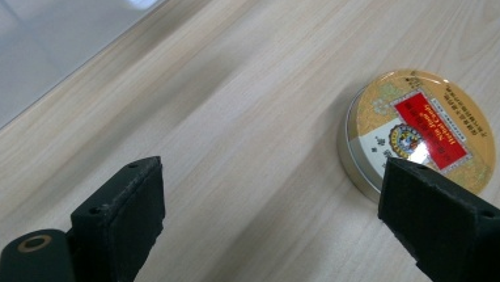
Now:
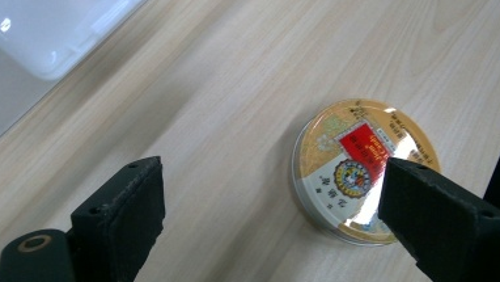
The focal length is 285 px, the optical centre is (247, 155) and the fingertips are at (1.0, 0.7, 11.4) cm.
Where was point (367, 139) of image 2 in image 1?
[421, 107]
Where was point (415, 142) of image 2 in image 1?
[469, 115]
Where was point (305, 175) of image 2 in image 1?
[361, 134]
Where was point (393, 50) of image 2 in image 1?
[442, 34]
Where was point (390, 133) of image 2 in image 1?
[444, 104]
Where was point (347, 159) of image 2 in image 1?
[402, 123]
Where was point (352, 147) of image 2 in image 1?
[407, 113]
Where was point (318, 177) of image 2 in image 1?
[374, 137]
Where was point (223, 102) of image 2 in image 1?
[276, 67]
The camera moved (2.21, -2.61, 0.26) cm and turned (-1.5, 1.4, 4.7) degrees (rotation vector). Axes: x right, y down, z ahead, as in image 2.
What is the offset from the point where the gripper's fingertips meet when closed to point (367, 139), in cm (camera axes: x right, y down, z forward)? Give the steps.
Match in image 1: (421, 107)
Lens distortion: small
Without the rotation = (421, 107) rotated by (1.5, -1.4, -4.7) degrees = (408, 86)
Shift in y = 86 - 139 = -53 px
Pixels from centre = 86 - 155 = -69 px
Depth = (focal length * move down - pixels from centre * move ahead) / shift = (285 * (-2.61) - (-69) * 0.26) / (-53) = (-743.85 - (-17.94)) / (-53) = -725.91 / (-53) = 13.7 cm
Right of the camera = (x - centre x) * depth / focal length = (367 - 247) * 13.7 / 285 = 5.8 cm
Down from the camera = (y - centre y) * depth / focal length = (139 - 155) * 13.7 / 285 = -0.8 cm
Offset = (right, down, depth) - fingertips = (5.8, -0.8, 13.7) - (1.0, 0.7, 11.4) = (4.8, -1.5, 2.3) cm
Would the fingertips close on that exact spot? no
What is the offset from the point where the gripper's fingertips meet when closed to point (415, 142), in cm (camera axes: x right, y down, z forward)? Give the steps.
Match in image 1: (469, 115)
Lens distortion: small
Without the rotation = (469, 115) rotated by (1.5, -1.4, -4.7) degrees = (455, 91)
Shift in y = 91 - 142 = -51 px
Pixels from centre = 91 - 155 = -64 px
Depth = (focal length * move down - pixels from centre * move ahead) / shift = (285 * (-2.61) - (-64) * 0.26) / (-51) = (-743.85 - (-16.64)) / (-51) = -727.21 / (-51) = 14.3 cm
Right of the camera = (x - centre x) * depth / focal length = (415 - 247) * 14.3 / 285 = 8.4 cm
Down from the camera = (y - centre y) * depth / focal length = (142 - 155) * 14.3 / 285 = -0.7 cm
Offset = (right, down, depth) - fingertips = (8.4, -0.7, 14.3) - (1.0, 0.7, 11.4) = (7.4, -1.4, 2.9) cm
Would the fingertips close on that exact spot? no
